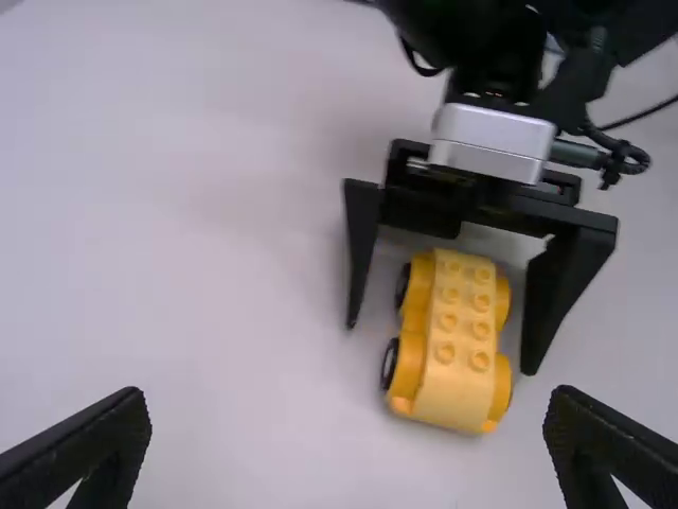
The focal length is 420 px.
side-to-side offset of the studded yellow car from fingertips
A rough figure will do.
right 5 cm
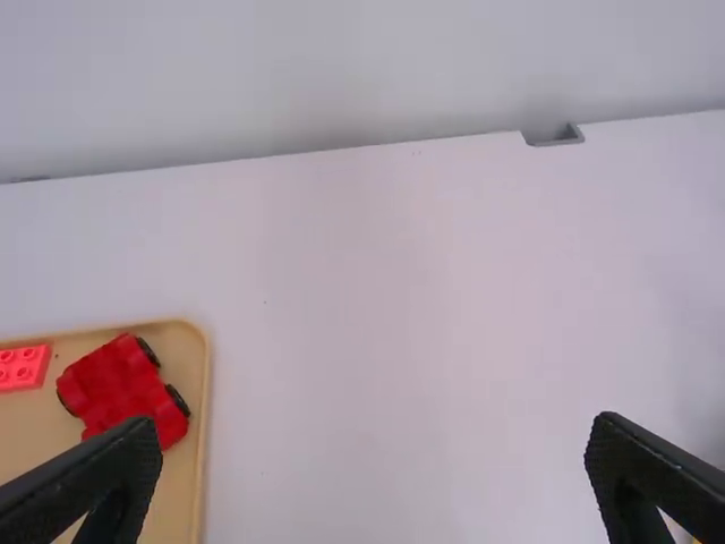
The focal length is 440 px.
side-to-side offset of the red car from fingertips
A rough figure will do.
left 17 cm
